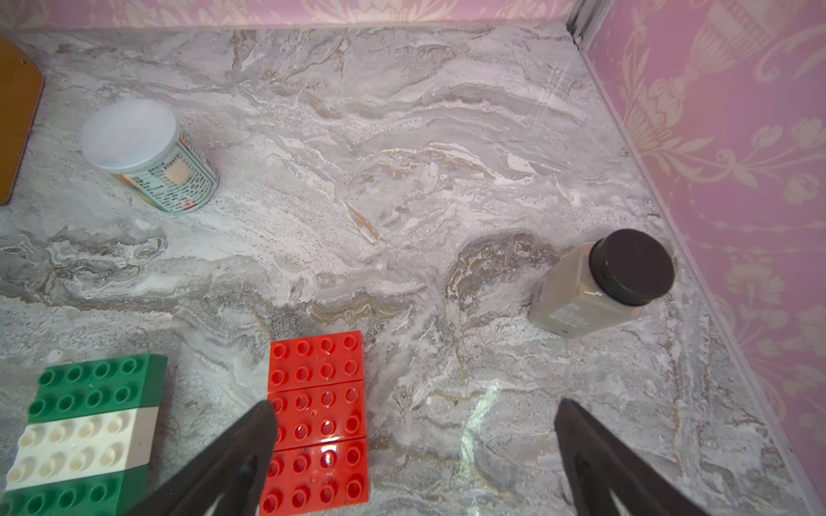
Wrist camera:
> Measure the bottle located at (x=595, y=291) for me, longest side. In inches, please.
4.1 inches end to end.
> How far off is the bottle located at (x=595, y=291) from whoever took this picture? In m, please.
Roughly 0.178 meters.
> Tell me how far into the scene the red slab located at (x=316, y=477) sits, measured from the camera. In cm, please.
About 17.7 centimeters.
